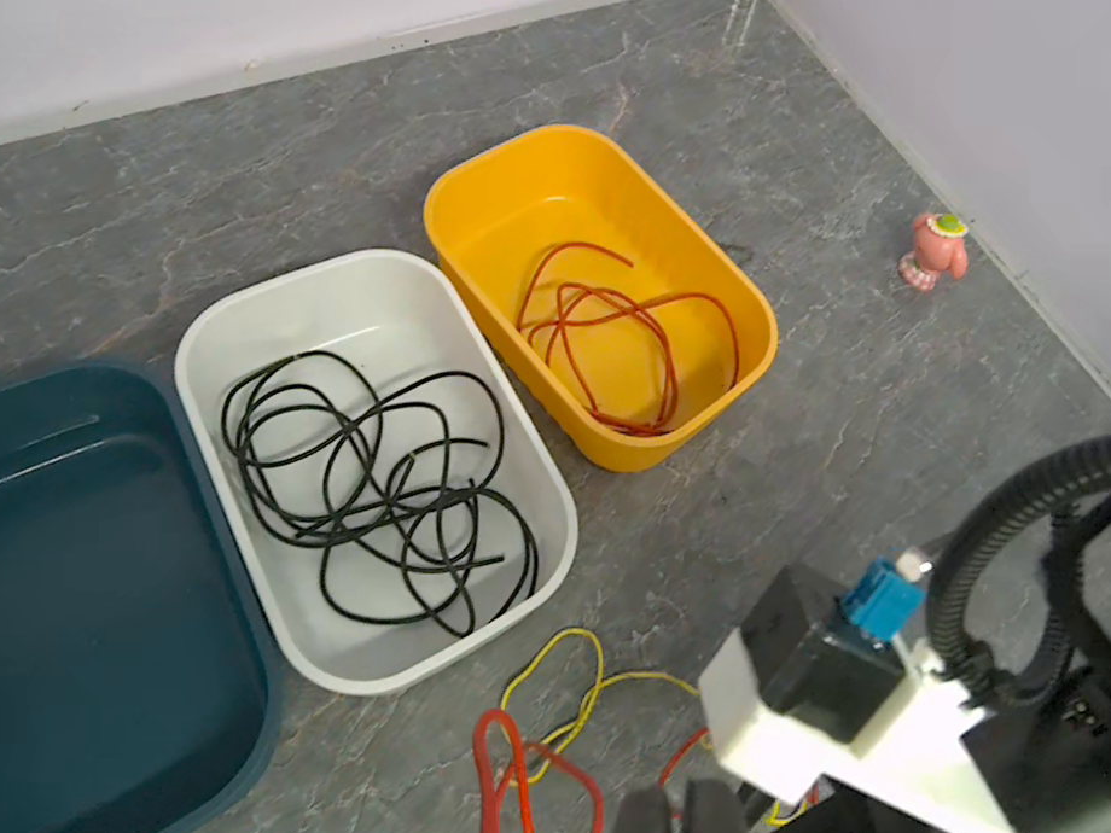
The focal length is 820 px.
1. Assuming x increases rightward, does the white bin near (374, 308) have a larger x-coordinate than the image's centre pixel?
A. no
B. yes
A
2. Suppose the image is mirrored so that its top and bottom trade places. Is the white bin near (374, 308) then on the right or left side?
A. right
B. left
B
